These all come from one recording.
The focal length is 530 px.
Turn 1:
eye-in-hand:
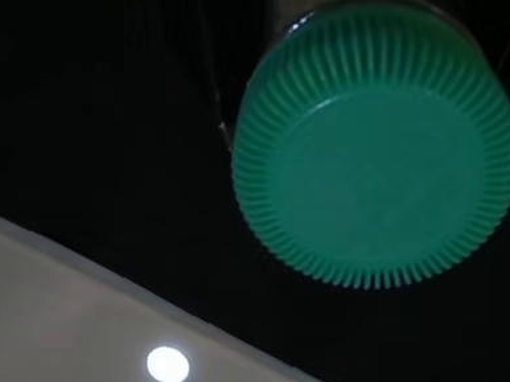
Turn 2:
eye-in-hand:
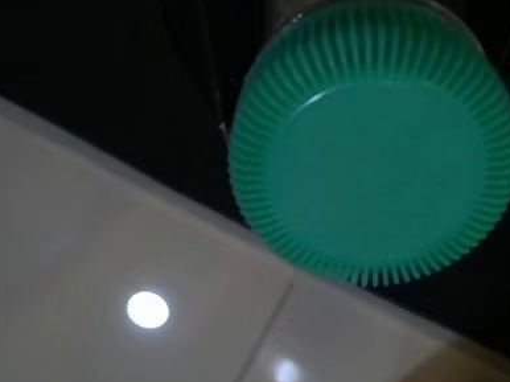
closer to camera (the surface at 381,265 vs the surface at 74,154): the surface at 381,265
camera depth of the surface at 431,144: 6 cm
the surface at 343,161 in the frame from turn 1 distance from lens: 7 cm
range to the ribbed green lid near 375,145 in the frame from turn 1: 7 cm
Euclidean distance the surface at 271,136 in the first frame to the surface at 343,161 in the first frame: 1 cm
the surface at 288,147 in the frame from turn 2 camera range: 6 cm
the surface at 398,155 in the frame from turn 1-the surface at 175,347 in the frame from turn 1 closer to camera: the surface at 398,155 in the frame from turn 1
